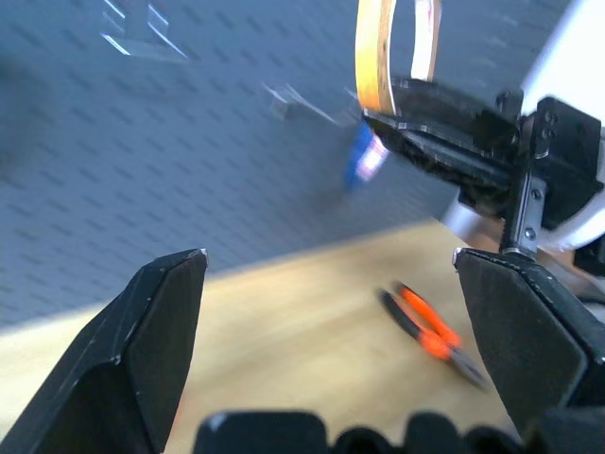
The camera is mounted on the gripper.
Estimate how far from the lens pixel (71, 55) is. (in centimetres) Depth: 22.1 centimetres.
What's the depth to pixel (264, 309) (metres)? The camera is 0.418 metres from pixel (264, 309).
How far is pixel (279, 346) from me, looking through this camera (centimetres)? About 38.6 centimetres.
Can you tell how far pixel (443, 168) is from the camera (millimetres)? It's about 173 millimetres away.
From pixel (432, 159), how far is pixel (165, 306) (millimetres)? About 137 millimetres.
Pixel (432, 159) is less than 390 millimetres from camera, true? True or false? True.
